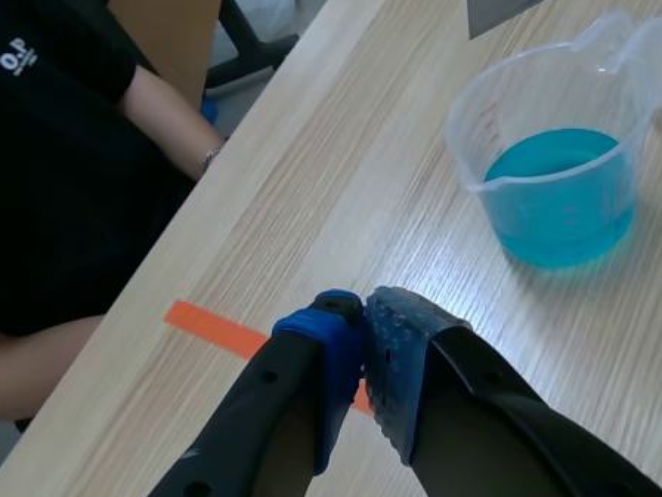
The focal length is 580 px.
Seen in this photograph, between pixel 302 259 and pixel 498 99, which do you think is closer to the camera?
pixel 498 99

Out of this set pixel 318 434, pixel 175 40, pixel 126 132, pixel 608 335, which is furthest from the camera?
pixel 175 40

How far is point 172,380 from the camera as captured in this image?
0.394 meters

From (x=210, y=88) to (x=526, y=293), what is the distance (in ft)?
6.172

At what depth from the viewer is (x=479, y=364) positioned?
0.093 meters

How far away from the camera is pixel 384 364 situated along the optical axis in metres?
0.116

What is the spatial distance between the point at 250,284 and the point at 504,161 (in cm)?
19.1

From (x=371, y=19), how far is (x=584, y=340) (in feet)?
1.216

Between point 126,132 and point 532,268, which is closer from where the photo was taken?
point 532,268

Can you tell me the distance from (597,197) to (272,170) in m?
0.275

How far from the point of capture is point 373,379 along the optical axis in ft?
0.403

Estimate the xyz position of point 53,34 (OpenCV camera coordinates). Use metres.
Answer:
(-0.312, -0.240, 0.659)

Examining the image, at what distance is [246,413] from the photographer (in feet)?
0.264

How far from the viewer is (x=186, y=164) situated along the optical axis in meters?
0.729

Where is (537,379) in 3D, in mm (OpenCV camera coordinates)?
(105, 67, 294)

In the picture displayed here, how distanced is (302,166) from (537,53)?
0.210 metres

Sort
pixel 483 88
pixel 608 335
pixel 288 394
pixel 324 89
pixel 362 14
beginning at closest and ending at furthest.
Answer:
pixel 288 394 → pixel 608 335 → pixel 483 88 → pixel 324 89 → pixel 362 14

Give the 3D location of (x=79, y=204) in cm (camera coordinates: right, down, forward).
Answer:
(-25.9, -4.4, 59.3)

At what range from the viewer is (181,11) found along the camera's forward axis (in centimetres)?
136.7

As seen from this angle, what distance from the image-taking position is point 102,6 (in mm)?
1090

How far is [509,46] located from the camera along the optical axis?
0.449 meters

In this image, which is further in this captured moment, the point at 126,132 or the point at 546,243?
the point at 126,132

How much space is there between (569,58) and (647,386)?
0.167 m
